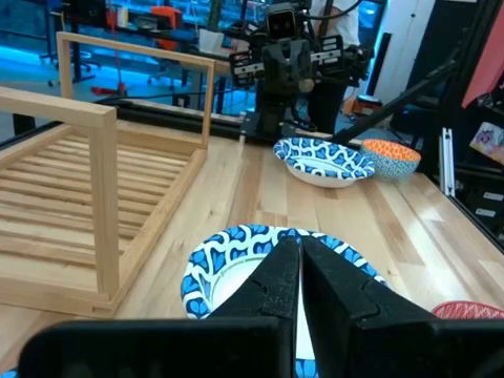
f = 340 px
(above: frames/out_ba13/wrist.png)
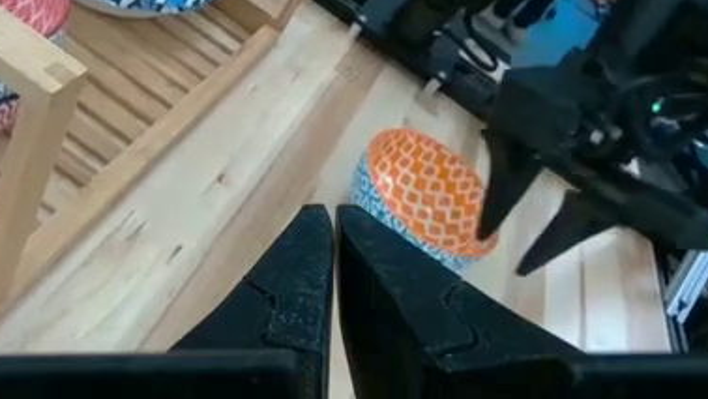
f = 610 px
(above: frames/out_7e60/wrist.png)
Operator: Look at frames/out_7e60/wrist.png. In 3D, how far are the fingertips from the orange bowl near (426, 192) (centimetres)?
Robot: About 37.7 centimeters.
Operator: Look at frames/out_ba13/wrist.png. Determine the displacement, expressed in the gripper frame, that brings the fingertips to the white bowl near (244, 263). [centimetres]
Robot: 3.5 centimeters to the left, then 13.2 centimeters down, then 20.7 centimeters forward.
